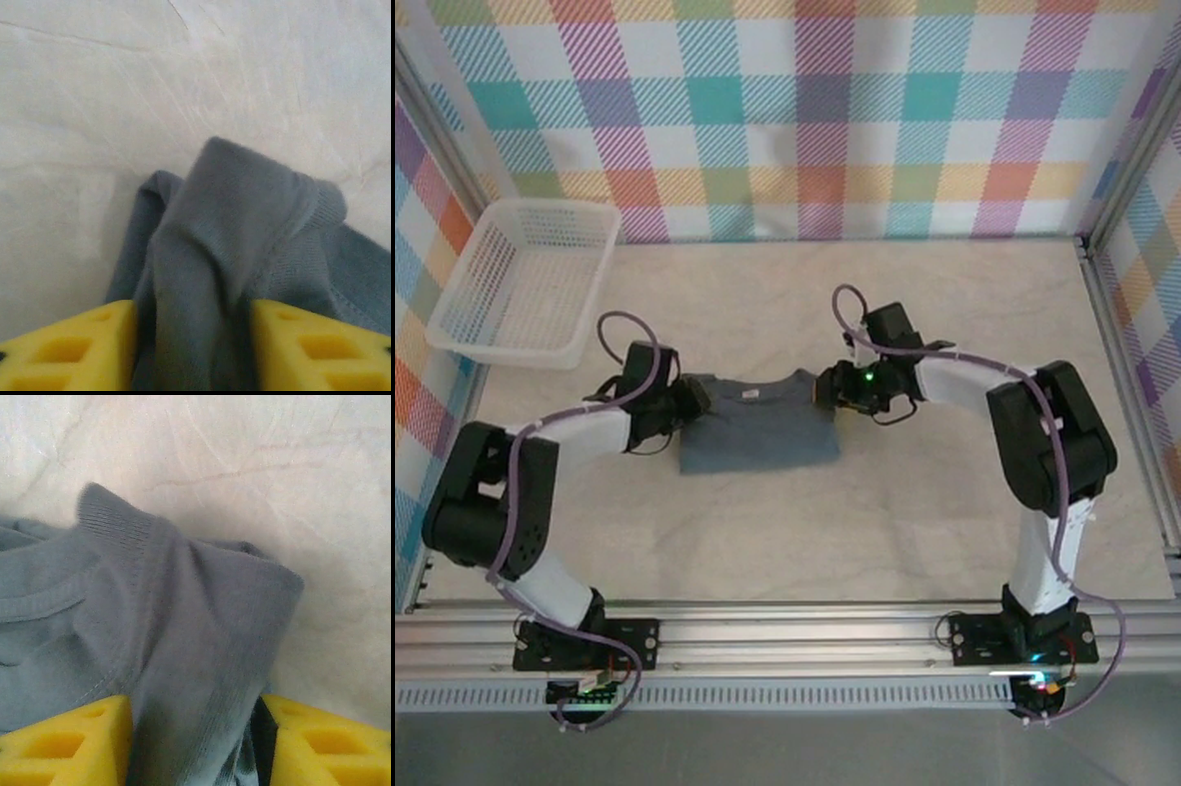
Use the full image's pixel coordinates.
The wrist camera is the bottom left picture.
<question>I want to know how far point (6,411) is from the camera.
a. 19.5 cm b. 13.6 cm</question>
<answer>a. 19.5 cm</answer>
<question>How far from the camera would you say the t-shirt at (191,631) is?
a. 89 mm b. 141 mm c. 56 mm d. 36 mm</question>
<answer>a. 89 mm</answer>
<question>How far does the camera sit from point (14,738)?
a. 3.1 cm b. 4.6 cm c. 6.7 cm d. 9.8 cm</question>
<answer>c. 6.7 cm</answer>
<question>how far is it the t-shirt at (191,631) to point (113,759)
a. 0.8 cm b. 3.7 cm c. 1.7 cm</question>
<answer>b. 3.7 cm</answer>
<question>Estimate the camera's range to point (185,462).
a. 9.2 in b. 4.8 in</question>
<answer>b. 4.8 in</answer>
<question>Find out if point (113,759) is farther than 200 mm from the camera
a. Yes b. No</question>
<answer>b. No</answer>
